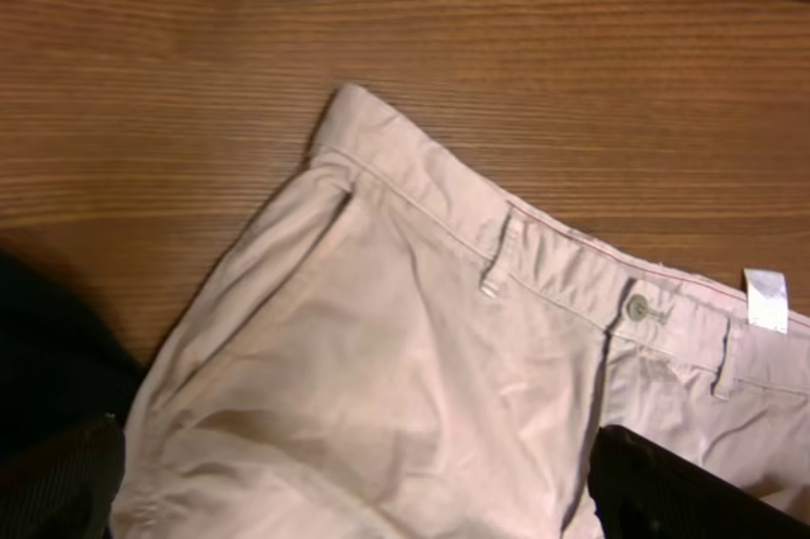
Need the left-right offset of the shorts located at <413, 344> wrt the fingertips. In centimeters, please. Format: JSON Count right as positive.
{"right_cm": 3.2}

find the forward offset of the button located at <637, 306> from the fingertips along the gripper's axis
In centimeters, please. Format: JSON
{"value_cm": 21.0}

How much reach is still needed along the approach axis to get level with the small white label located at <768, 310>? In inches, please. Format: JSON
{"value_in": 9.2}

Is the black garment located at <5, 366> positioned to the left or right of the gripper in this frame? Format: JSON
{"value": "left"}

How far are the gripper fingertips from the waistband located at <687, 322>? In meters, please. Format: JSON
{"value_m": 0.327}

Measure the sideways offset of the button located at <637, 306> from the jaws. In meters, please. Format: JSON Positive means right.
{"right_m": 0.185}

